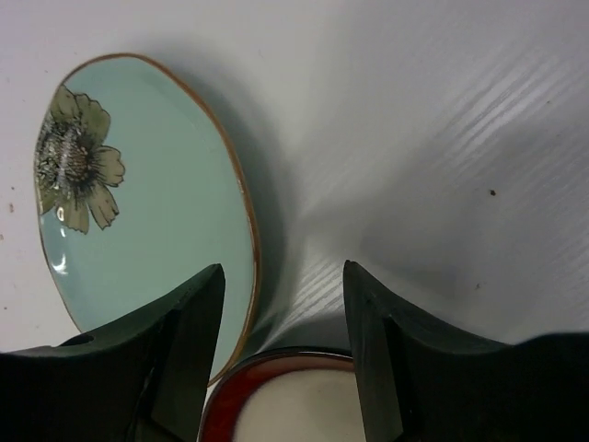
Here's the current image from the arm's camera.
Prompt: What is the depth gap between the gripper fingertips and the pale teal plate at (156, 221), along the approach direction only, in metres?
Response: 0.064 metres

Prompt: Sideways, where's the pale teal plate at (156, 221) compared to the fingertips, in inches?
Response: 3.2 inches to the left

